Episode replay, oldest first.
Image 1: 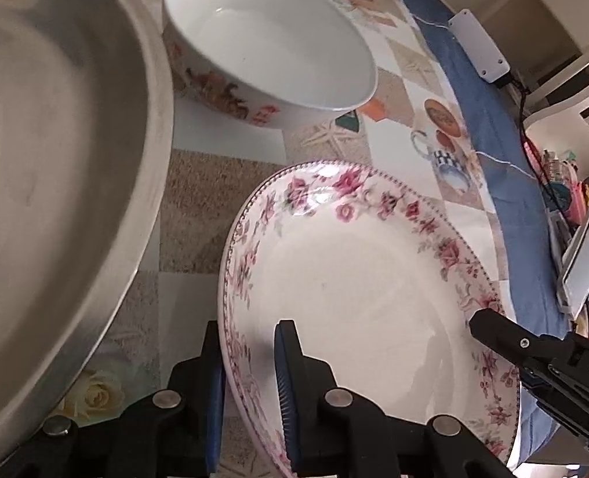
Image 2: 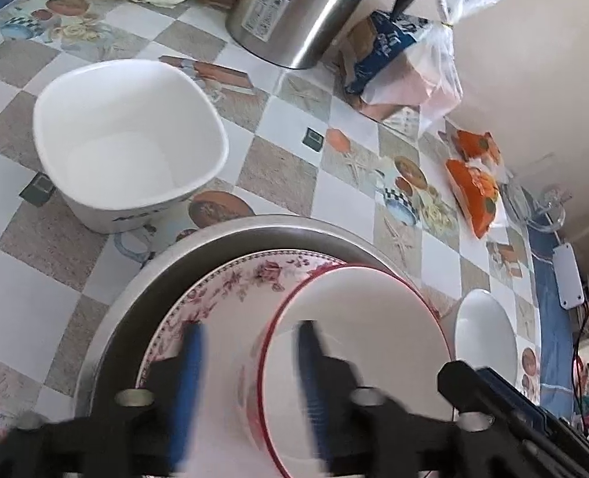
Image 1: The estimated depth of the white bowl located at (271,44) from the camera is 18.6cm.
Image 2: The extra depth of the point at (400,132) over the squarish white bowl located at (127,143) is 19.3cm.
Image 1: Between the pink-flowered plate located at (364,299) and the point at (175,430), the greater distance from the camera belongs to the pink-flowered plate located at (364,299).
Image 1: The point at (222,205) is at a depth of 16.3cm.
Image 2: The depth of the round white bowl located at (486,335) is 30.3cm.
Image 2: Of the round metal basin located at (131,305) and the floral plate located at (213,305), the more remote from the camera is the floral plate.
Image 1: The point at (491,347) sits 17.0cm from the camera.
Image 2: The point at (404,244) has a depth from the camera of 34.1cm.
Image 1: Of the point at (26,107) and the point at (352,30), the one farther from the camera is the point at (352,30).
